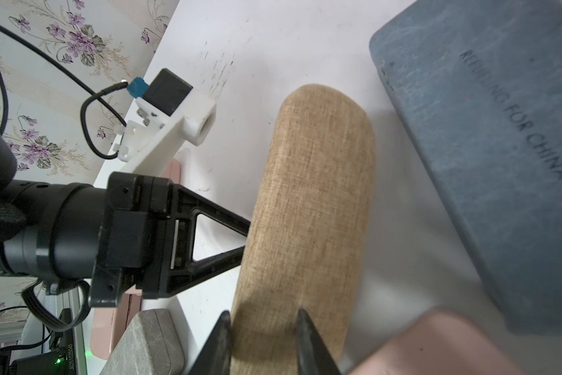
Looking at this frame, how far are the fingertips from the grey case at pixel (474, 62), in centimeters?
=> 14.8
